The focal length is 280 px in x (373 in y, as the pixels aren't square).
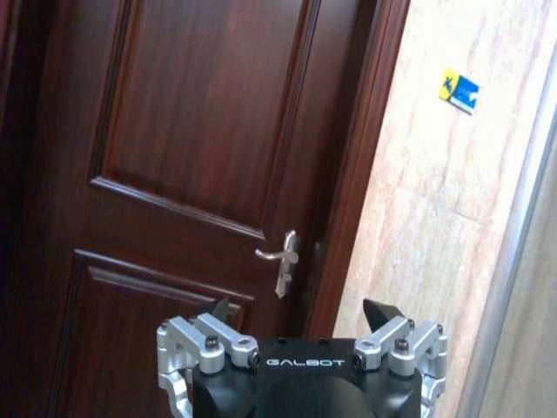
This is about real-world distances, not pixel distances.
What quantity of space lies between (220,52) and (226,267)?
39.8 cm

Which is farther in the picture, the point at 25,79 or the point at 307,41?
the point at 307,41

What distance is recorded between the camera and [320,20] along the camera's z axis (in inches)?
28.98

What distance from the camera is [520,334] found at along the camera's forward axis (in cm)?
76.4

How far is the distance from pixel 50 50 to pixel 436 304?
1034 millimetres

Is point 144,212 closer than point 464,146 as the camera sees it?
Yes

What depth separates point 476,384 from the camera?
807 millimetres

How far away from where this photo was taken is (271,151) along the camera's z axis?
0.73 metres

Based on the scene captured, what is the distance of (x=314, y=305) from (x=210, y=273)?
0.27 m

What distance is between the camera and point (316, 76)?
746 mm

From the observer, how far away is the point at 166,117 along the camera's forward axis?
2.182 feet

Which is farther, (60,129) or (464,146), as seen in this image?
(464,146)

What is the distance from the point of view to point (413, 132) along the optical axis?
0.73 meters

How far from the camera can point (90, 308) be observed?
0.65 metres

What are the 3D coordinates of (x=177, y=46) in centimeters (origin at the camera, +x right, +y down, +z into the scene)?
(-24.3, -28.8, 66.0)

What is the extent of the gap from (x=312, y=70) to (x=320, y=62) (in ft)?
0.09

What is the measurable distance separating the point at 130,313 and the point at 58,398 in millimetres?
212

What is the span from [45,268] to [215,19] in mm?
572

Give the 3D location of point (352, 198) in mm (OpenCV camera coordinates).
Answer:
(168, -23, 677)

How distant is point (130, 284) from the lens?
66.7 centimetres

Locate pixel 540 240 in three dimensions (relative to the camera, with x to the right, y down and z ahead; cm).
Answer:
(71.2, 6.3, 77.3)
